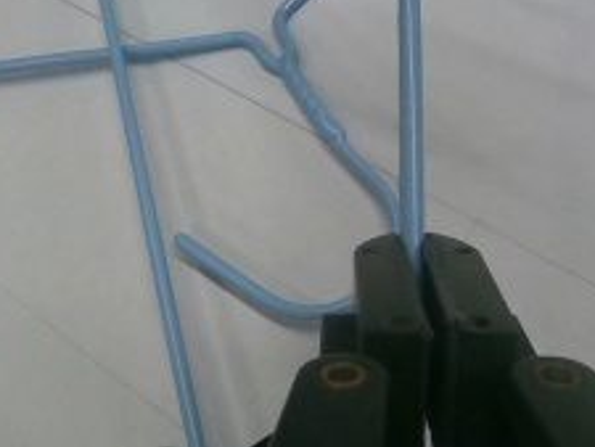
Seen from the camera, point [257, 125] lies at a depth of 7.3 inches.
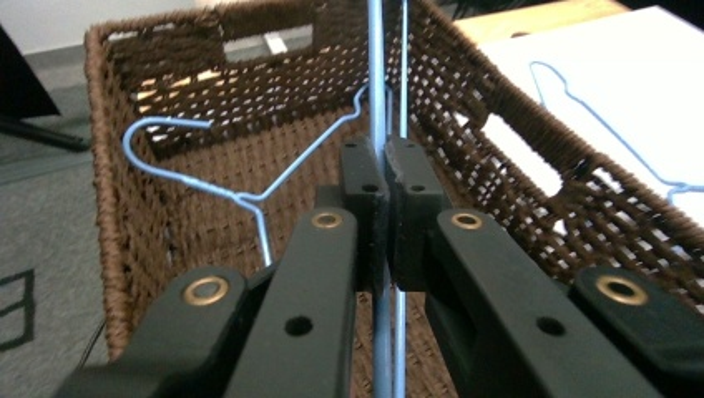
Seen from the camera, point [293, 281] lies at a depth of 2.5 inches.
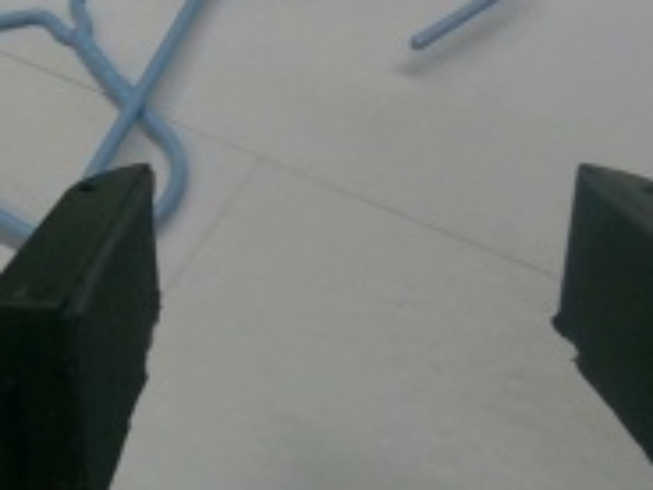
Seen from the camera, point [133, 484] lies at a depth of 6.6 inches.
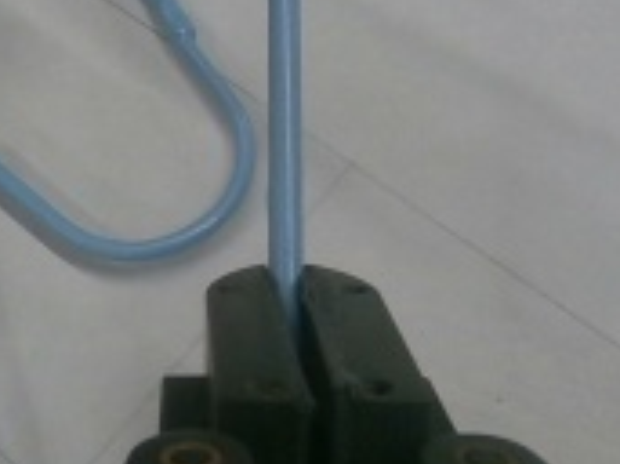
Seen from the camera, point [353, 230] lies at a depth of 6.6 inches.
